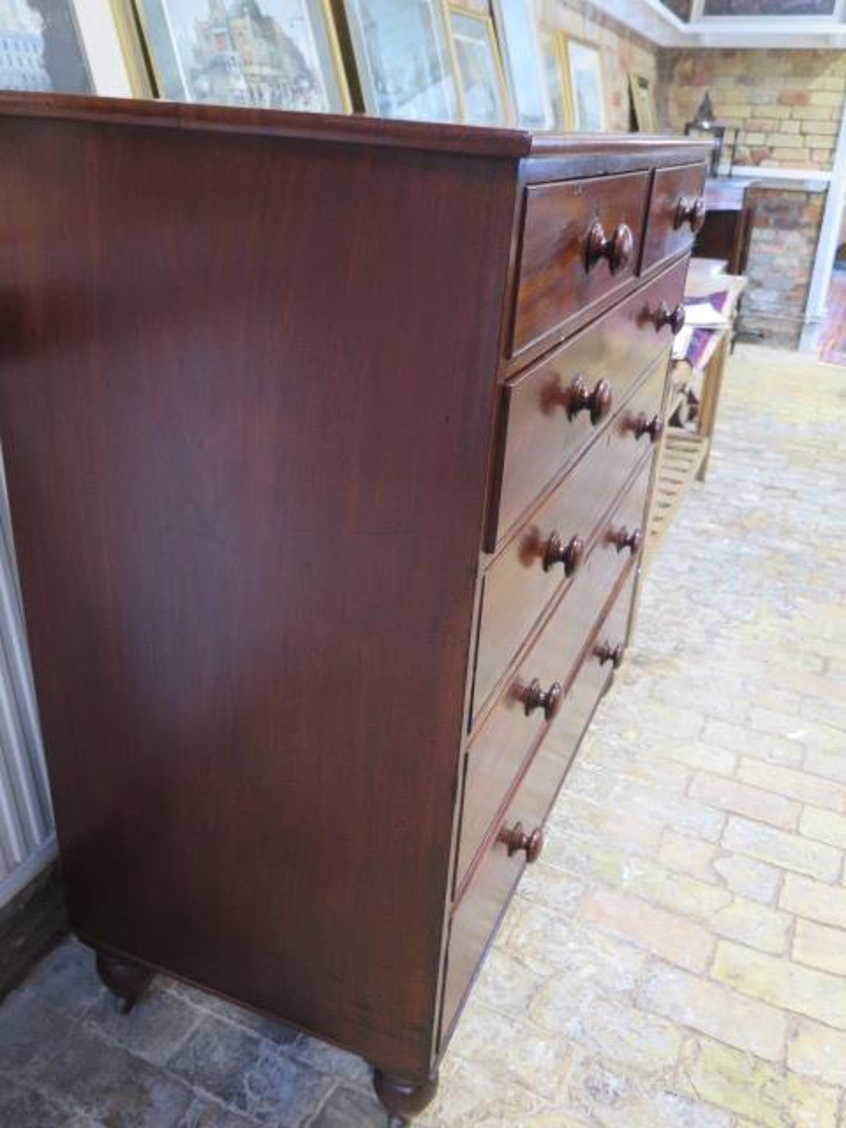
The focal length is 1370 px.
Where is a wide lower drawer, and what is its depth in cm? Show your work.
Pixel: (527, 815)
Edges: (439, 1047), (633, 571)
Size in pixels = √((633 - 439)² + (1047 - 571)²) = 514 px
Actual size ≈ 72.6 cm
Distance = focal length · actual size / size in pixels = 1370 · 72.6 / 514 = 193.5 cm
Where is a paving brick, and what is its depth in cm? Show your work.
Pixel: (714, 1010)
Edges: (644, 982), (783, 1040)
Size in pixels = √((783 - 644)² + (1040 - 982)²) = 151 px
Actual size ≈ 22.5 cm
Distance = focal length · actual size / size in pixels = 1370 · 22.5 / 151 = 204.1 cm
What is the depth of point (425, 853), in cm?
161.5
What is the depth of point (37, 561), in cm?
170.5
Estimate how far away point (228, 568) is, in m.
1.58
